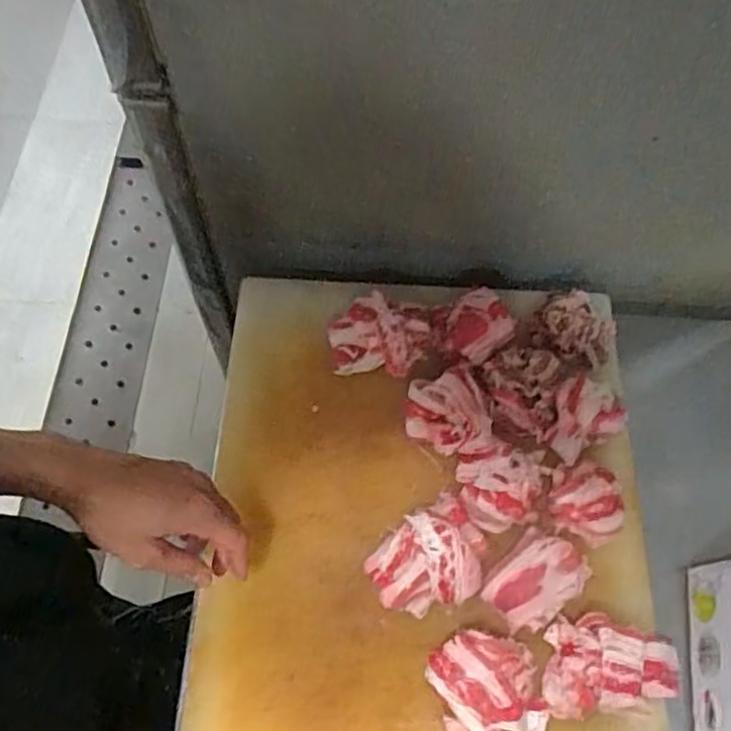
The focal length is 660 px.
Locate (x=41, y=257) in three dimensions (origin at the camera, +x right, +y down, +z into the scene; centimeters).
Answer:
(-84.8, -28.2, 172.9)

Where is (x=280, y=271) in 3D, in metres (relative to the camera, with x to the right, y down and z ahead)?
(-0.094, -0.104, 0.730)

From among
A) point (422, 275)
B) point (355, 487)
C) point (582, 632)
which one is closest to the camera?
point (582, 632)

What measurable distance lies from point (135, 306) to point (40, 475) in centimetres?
125.8

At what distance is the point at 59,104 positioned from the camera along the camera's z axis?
191.4 centimetres

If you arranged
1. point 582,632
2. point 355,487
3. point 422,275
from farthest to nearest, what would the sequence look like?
point 422,275, point 355,487, point 582,632

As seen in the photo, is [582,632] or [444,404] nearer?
[582,632]

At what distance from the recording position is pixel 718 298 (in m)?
0.75

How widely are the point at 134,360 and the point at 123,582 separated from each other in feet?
2.41

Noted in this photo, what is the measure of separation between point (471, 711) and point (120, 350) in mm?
1287

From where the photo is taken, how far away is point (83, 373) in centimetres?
153.2

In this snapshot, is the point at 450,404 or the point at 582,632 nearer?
the point at 582,632

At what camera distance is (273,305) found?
0.69 metres

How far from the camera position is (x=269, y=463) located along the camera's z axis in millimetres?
622

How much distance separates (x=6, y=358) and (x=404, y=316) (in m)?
1.24

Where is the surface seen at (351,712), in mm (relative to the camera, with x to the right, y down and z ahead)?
(-11, 284, 540)

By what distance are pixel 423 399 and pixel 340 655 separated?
236 mm

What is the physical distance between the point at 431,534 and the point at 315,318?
0.817 ft

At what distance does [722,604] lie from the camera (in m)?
0.54

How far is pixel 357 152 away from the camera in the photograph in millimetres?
575

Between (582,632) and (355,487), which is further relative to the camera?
(355,487)

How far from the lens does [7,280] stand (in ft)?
5.54

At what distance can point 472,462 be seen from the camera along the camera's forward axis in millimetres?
604
